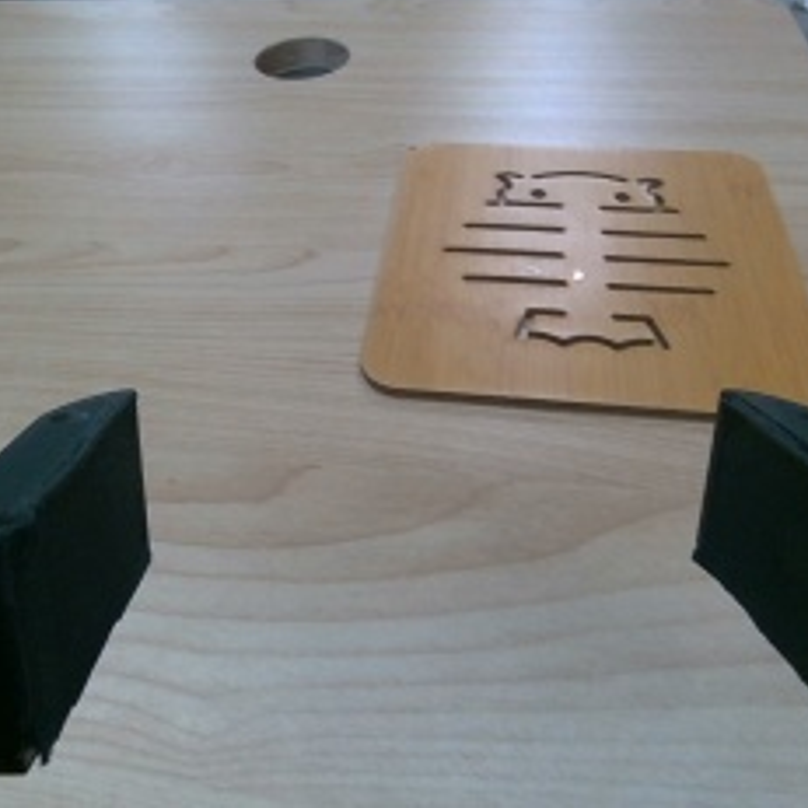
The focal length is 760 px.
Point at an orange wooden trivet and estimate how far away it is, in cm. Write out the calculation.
Location: (592, 281)
Endpoints: (380, 275), (804, 283)
Apparent size = sqrt((804 - 380)**2 + (283 - 275)**2) = 424 px
Physical size ~ 13.9 cm
Distance from the camera = focal length * physical size / apparent size = 760 * 13.9 / 424 = 24.9 cm
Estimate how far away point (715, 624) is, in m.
0.176
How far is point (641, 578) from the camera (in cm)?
18.5
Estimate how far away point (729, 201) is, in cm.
28.0
